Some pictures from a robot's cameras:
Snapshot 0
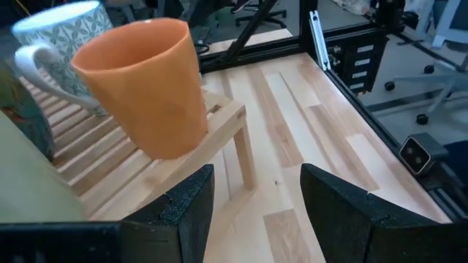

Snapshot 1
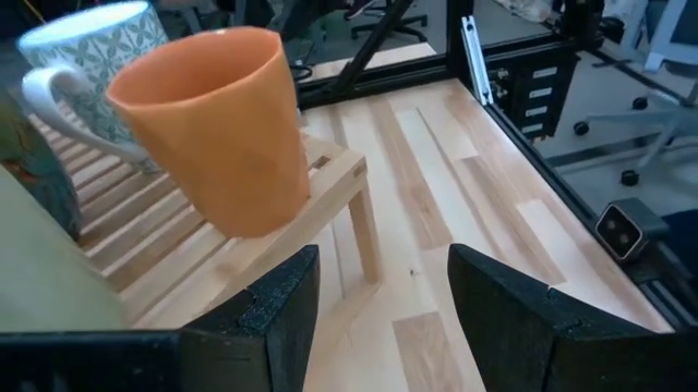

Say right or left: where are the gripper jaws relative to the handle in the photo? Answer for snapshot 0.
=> right
